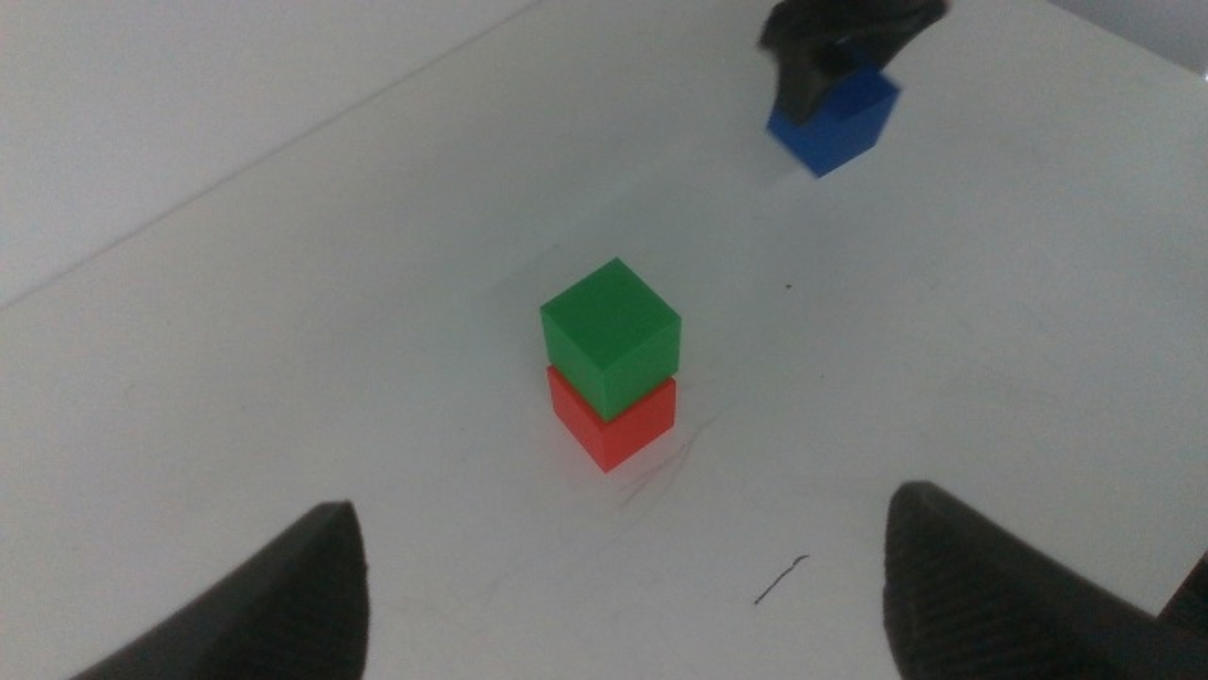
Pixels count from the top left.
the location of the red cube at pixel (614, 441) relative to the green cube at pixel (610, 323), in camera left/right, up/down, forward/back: 0.2 centimetres right, 6.2 centimetres down and 5.3 centimetres forward
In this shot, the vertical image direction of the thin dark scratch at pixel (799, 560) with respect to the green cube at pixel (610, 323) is down.
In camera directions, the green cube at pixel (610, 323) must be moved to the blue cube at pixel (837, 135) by 12.6 centimetres right, 10.7 centimetres up and 7.4 centimetres forward.
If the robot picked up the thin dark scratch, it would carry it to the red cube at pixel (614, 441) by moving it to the left in the frame.
